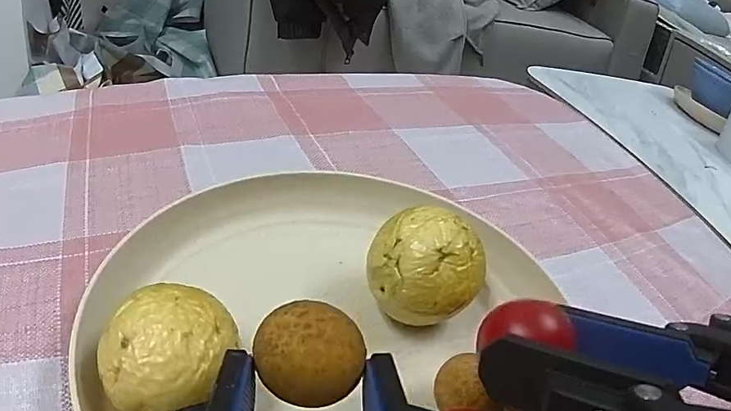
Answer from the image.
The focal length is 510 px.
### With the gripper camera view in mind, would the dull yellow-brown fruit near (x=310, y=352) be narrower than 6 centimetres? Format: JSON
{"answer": true}

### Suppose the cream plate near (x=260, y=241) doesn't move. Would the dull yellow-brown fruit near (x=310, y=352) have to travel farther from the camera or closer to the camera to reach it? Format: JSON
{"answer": "farther"}

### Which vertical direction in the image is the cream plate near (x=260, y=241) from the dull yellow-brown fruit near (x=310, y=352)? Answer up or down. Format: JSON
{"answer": "up"}

